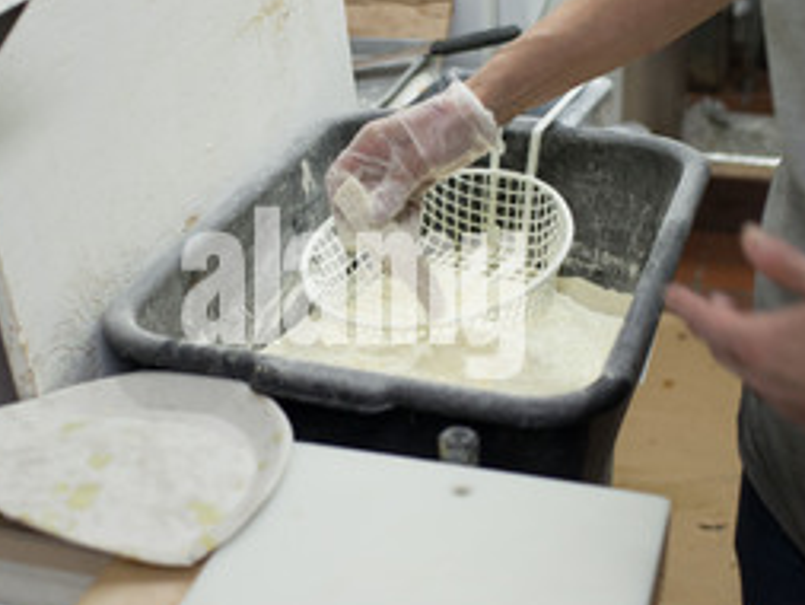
The depth of the black plastic tub @ (418, 412) is 146 cm.
The white leaning board @ (141, 68) is at a depth of 167 cm.
In this image, the depth of the white plastic strainer basket @ (443, 256) is roughly 189 cm.
